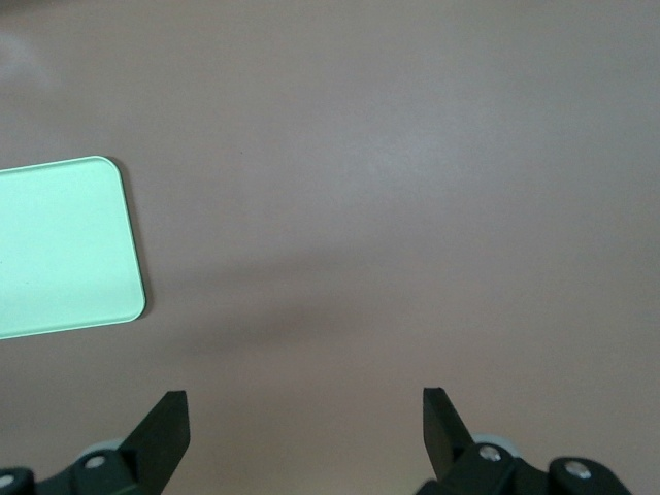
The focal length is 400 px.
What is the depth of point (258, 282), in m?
0.637
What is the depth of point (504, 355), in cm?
64.1
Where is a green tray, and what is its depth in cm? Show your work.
Location: (69, 270)
Opposite edges: (50, 163), (74, 327)
Size in pixels = √((74 − 50)² + (327 − 163)²) = 166 px
Real size ≈ 26.6 cm
Depth = focal length × real size / size in pixels = 400 × 26.6 / 166 = 64.1 cm
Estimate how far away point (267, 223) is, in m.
0.626
